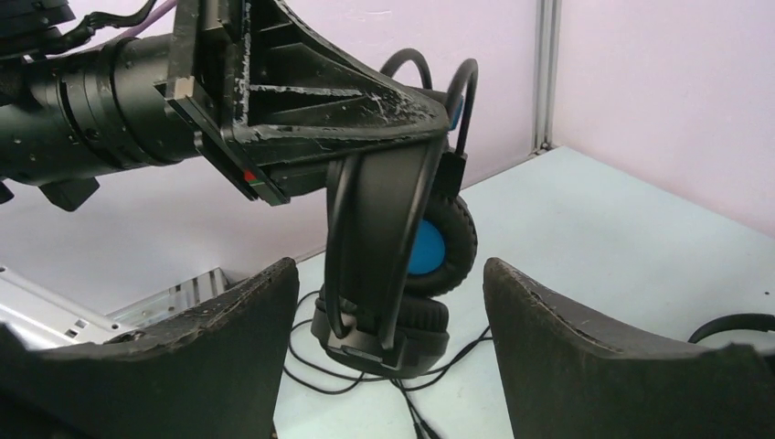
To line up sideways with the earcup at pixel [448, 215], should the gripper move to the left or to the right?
right
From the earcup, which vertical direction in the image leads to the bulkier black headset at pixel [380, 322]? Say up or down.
down
